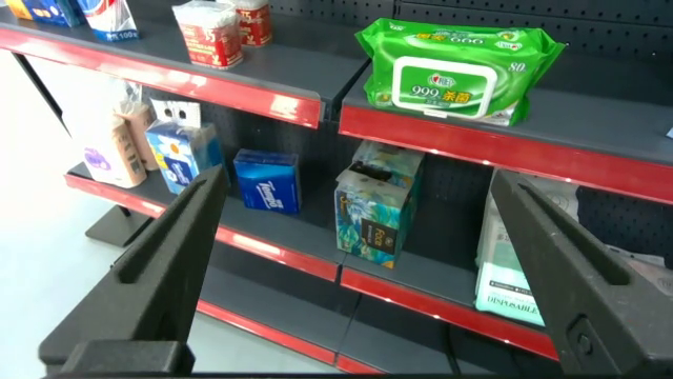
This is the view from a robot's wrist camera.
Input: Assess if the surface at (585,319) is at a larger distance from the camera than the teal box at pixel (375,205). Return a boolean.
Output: False
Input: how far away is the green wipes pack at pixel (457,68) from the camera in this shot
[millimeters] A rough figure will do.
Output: 384 mm
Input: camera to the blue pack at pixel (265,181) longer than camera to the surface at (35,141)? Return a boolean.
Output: False
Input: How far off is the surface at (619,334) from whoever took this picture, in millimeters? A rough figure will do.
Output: 67 mm
